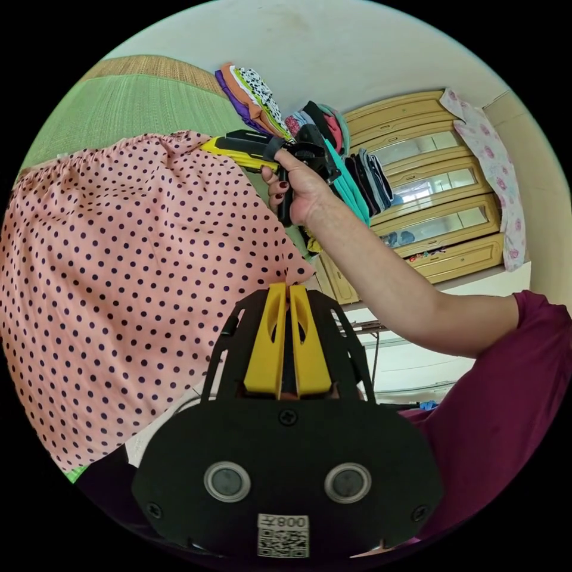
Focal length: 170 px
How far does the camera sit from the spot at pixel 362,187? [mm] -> 1077 mm.
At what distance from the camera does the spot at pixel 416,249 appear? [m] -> 1.523 m.
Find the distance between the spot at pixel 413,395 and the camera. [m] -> 2.120 m.
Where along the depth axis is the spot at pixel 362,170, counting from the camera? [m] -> 1.037 m.
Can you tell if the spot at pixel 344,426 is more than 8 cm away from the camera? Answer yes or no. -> No.
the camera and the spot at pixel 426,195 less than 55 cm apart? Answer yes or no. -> No.
